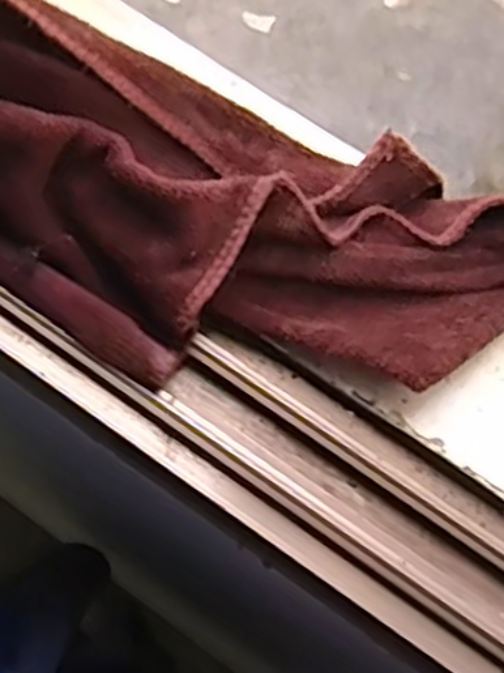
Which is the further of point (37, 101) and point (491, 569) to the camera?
point (491, 569)

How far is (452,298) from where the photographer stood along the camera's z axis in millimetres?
367

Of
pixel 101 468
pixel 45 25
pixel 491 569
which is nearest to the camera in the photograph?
pixel 45 25

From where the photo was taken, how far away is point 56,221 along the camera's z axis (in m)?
0.33

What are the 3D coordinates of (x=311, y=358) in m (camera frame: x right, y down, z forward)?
(0.023, 0.008, 0.354)

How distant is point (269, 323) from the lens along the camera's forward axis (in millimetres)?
350

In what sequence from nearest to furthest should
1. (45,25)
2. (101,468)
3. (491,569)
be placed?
(45,25), (491,569), (101,468)

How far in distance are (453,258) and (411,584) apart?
0.417 ft

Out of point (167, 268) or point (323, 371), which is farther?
point (323, 371)

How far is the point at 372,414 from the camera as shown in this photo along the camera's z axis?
14.15 inches

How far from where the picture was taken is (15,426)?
105.1 cm

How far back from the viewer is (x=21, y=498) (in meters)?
1.04

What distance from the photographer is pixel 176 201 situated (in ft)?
1.04

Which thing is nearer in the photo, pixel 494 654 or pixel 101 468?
pixel 494 654

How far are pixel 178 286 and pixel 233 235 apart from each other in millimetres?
28

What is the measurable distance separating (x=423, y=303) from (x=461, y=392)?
0.04 m

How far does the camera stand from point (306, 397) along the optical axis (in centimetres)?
36.2

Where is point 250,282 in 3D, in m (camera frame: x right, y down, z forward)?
(-0.001, -0.021, 0.350)

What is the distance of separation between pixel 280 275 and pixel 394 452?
0.08 m

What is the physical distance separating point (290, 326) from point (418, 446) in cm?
6.9

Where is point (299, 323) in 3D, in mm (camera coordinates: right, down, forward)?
(18, -5, 347)

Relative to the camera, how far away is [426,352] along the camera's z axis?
34.3 cm

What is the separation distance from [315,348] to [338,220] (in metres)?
0.05
